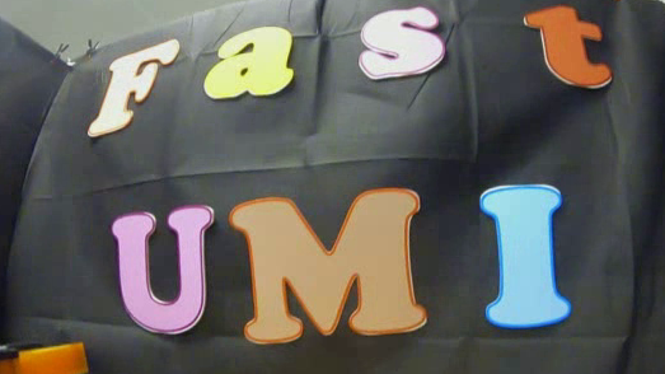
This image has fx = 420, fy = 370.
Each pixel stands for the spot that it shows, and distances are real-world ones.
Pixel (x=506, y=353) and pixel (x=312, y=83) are 29.1 inches apart.
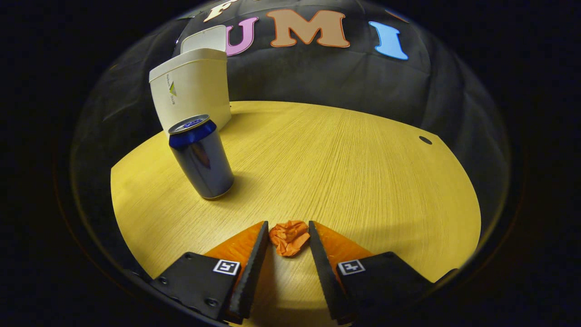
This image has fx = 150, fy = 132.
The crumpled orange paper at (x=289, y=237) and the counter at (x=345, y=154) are 7.6 inches apart.
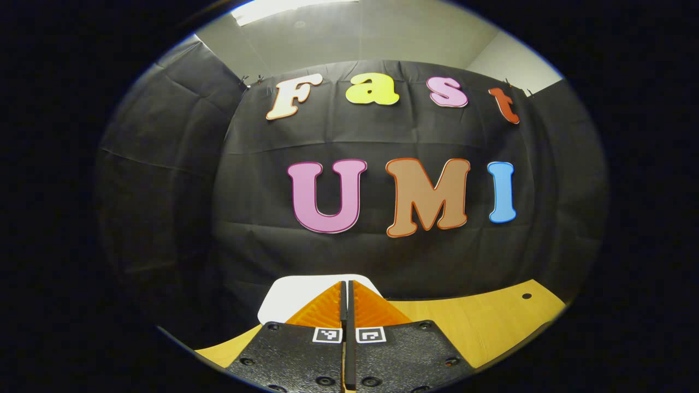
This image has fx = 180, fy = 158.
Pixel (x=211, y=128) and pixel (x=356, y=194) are 31.6 inches apart.
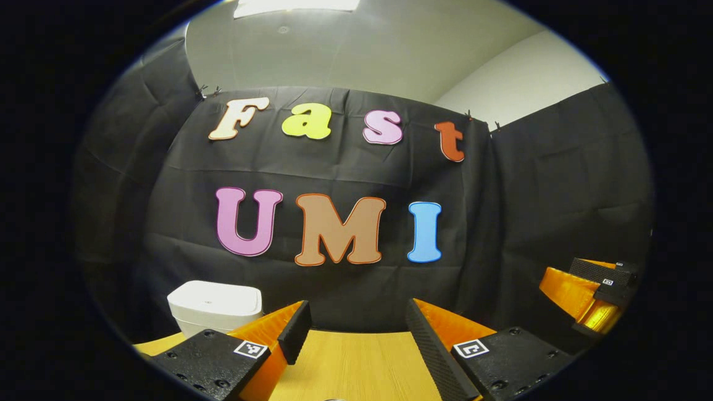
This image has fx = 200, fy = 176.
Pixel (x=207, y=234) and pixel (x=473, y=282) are 43.9 inches apart.
